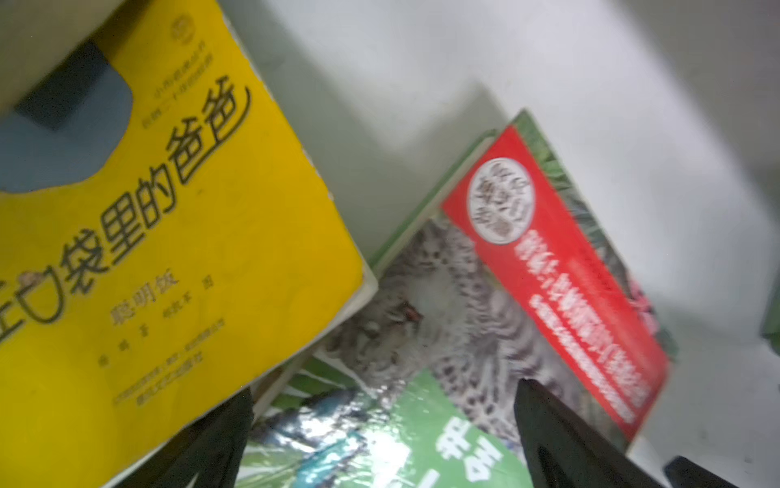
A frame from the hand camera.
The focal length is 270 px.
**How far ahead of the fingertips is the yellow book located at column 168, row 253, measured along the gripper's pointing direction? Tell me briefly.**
Around 0.5 in forward.

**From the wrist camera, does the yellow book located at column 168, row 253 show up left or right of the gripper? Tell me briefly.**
Looks like left.

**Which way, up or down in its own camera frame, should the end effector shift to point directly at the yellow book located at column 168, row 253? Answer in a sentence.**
Go up to aim at the yellow book located at column 168, row 253.

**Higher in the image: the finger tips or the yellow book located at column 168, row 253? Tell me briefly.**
In the image, the yellow book located at column 168, row 253 appears higher than the finger tips.

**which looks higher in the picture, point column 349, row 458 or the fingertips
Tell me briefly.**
The fingertips are higher in the picture.

